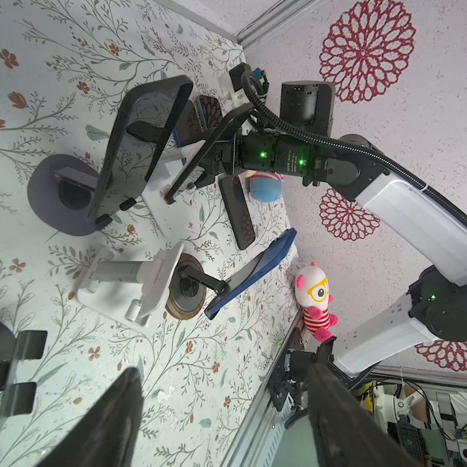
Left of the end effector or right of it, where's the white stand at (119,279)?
left
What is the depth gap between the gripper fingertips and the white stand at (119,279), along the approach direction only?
roughly 0.152 metres
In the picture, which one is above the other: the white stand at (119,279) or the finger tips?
the white stand at (119,279)
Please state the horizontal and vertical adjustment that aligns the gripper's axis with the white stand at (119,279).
left 0.105 metres / down 0.068 metres
